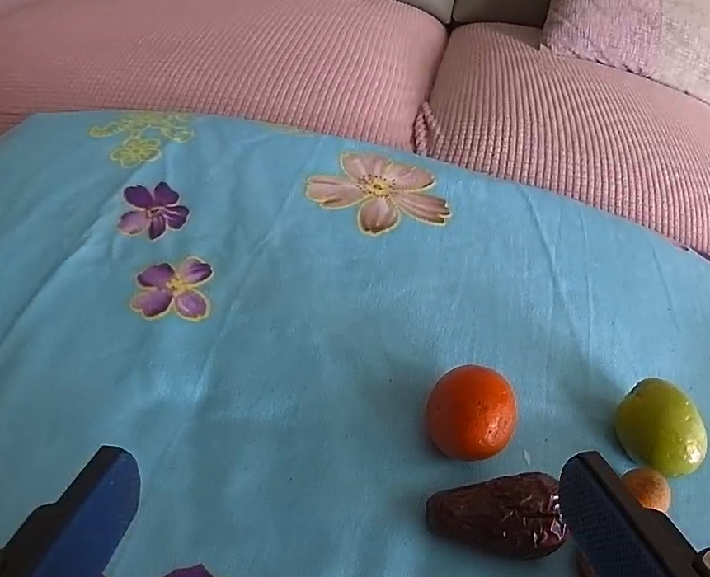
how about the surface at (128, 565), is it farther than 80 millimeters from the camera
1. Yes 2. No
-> 1. Yes
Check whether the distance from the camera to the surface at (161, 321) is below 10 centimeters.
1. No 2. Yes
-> 1. No
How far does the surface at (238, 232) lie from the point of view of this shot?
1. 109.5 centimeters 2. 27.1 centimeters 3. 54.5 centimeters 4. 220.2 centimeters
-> 2. 27.1 centimeters
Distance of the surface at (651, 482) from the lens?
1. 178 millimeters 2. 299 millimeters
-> 1. 178 millimeters
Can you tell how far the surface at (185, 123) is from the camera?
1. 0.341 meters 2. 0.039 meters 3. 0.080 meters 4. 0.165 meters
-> 1. 0.341 meters
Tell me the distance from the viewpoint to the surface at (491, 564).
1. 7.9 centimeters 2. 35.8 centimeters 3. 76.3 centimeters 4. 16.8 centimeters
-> 4. 16.8 centimeters
